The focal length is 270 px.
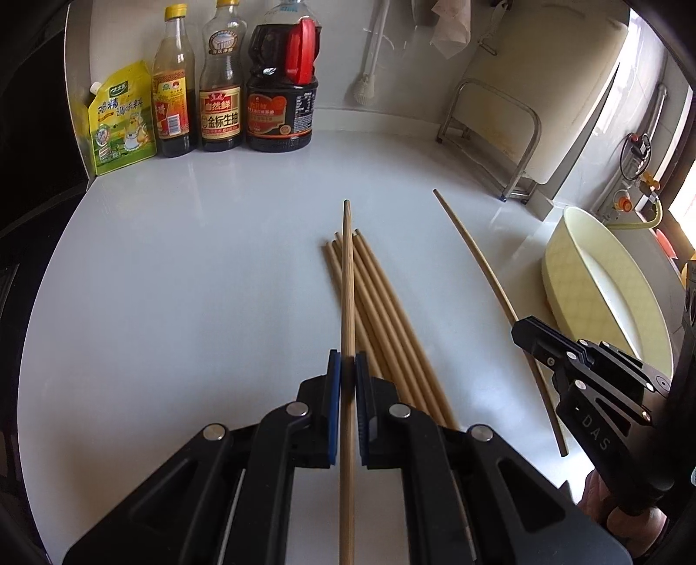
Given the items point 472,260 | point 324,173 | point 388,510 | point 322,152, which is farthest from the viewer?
point 322,152

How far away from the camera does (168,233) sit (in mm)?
218

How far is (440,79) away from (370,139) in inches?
8.09

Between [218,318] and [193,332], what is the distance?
0.073 feet

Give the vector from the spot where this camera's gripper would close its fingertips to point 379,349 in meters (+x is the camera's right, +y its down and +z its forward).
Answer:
(0.023, 0.006, 0.051)

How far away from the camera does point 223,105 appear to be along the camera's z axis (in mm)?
267

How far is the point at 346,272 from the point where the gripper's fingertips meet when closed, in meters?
0.056

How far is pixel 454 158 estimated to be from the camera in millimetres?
445

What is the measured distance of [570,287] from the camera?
200mm

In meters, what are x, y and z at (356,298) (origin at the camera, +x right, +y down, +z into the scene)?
(0.007, 0.005, 0.204)

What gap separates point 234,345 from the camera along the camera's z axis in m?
0.170

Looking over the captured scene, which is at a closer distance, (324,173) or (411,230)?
(411,230)

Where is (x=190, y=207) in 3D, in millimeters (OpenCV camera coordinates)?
(-170, -91, 244)

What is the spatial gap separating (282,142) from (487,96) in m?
0.370

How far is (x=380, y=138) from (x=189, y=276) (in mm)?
406

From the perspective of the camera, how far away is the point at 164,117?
24.5cm

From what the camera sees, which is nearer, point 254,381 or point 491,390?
point 254,381

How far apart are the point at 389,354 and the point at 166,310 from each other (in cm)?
17.2

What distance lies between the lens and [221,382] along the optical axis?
15.3 centimetres

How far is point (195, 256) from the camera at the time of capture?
20.8 centimetres

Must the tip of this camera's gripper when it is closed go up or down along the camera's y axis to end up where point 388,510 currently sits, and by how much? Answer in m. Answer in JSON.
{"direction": "down", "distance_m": 0.101}

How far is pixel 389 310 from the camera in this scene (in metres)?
0.198

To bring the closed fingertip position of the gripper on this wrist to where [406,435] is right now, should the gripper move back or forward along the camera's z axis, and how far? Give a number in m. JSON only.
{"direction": "back", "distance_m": 0.066}

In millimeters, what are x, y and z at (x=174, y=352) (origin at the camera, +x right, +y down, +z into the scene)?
(-123, 43, 157)

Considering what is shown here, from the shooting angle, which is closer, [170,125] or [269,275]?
[269,275]

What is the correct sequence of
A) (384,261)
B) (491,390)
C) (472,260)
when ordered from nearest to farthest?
(491,390) → (384,261) → (472,260)

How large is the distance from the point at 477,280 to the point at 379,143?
1.006 ft
